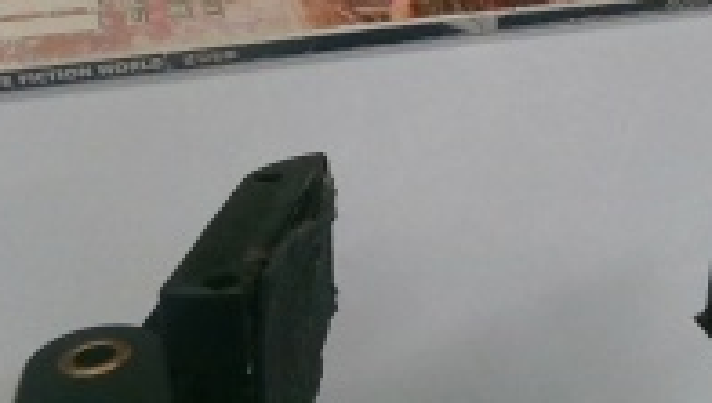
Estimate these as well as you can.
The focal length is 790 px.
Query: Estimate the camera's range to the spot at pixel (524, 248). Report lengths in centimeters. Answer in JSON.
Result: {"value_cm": 15.7}
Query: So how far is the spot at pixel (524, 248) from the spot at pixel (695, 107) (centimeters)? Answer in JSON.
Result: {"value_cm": 6.4}
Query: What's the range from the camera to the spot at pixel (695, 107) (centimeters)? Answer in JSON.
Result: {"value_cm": 18.3}
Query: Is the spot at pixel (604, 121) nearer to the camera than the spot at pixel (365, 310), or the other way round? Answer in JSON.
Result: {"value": "spot at pixel (365, 310)"}
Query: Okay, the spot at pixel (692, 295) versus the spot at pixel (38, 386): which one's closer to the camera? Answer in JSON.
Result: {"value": "spot at pixel (38, 386)"}
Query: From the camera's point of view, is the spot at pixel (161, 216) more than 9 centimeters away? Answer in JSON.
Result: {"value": true}
